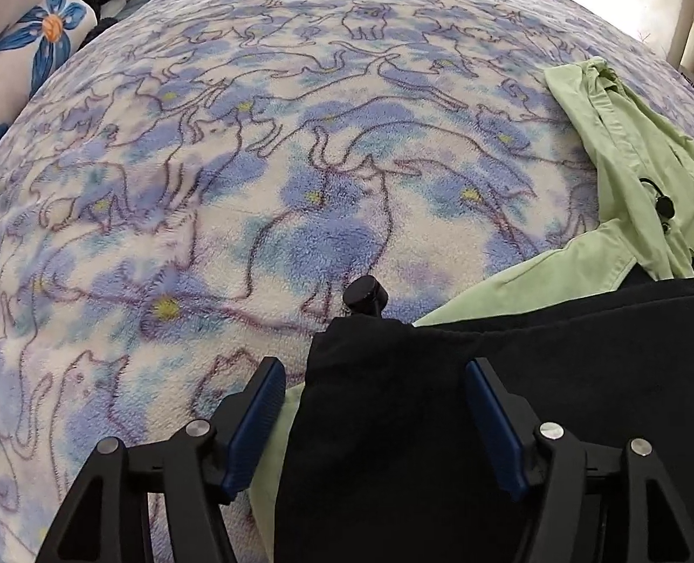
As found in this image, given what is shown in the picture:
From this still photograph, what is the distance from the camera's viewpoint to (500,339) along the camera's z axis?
119mm

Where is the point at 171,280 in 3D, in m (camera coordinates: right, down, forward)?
(-0.089, 0.000, 0.151)

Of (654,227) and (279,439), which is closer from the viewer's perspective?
(279,439)

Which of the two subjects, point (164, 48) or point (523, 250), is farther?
point (164, 48)

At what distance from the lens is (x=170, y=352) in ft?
0.434

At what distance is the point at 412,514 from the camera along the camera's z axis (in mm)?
94

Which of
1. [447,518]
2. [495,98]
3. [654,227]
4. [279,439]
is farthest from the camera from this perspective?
[495,98]

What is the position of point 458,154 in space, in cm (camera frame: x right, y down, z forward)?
(7.1, -8.2, 19.6)

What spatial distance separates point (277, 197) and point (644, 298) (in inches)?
8.24

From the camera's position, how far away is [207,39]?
11.42 inches

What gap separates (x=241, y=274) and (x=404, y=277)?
0.254 ft

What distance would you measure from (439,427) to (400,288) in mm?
66

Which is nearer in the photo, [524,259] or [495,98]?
[524,259]

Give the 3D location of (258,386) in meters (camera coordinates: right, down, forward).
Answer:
(-0.028, 0.033, 0.099)

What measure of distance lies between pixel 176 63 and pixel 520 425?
1.321 feet

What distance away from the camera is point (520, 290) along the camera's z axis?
0.136 meters

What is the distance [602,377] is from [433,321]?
79 millimetres

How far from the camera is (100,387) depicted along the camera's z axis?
11.9 cm

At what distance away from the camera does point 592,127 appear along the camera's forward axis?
176mm

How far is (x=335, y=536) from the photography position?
0.092 meters

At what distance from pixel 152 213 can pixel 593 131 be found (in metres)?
0.306

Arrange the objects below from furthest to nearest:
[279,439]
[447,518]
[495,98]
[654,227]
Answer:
[495,98], [654,227], [279,439], [447,518]

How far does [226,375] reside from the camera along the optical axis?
0.129 m
